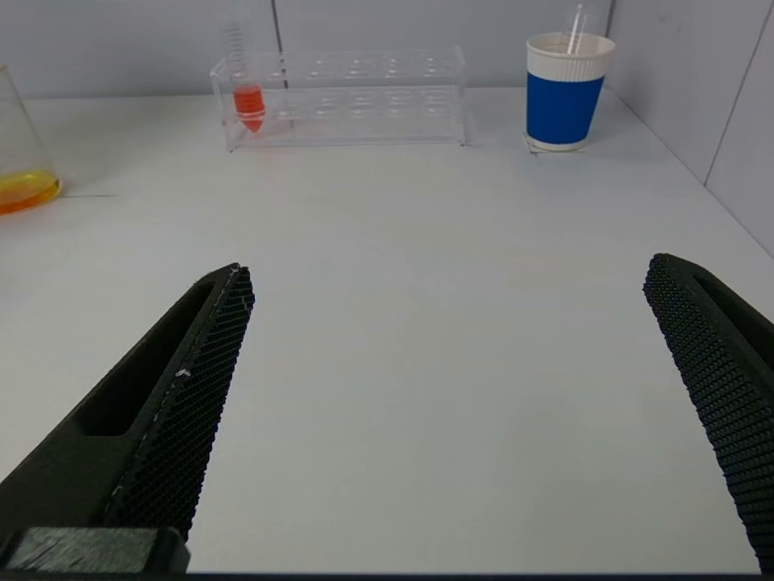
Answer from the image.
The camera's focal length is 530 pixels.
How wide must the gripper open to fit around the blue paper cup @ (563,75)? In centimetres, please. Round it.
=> 6 cm
